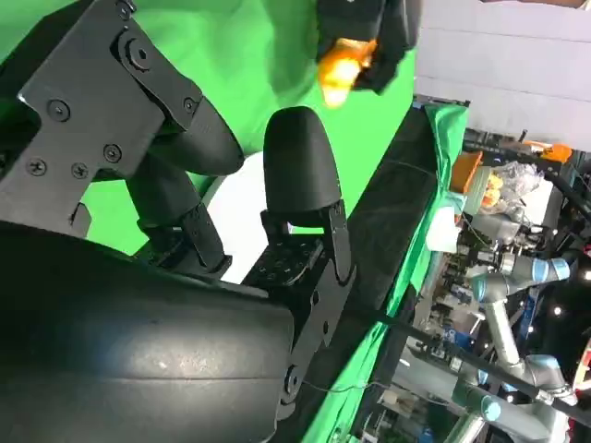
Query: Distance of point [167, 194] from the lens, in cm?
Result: 12.4 cm
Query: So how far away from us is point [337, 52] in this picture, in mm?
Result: 359 mm
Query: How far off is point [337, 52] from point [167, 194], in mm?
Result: 296 mm
